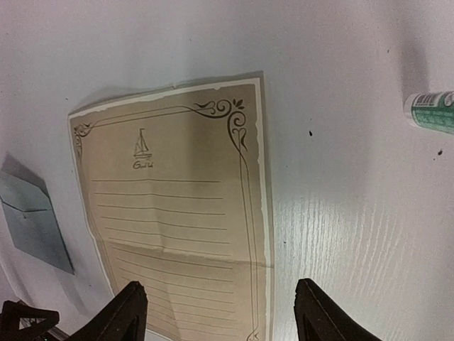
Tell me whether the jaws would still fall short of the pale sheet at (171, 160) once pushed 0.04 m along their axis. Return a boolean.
True
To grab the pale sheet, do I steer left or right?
left
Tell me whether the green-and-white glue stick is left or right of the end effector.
right
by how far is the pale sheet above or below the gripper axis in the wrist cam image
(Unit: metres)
up: 0.018
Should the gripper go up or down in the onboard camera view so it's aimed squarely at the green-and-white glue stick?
up
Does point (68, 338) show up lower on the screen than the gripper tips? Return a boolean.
True
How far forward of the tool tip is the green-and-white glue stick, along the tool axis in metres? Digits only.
0.030
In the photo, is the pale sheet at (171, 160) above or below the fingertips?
Above
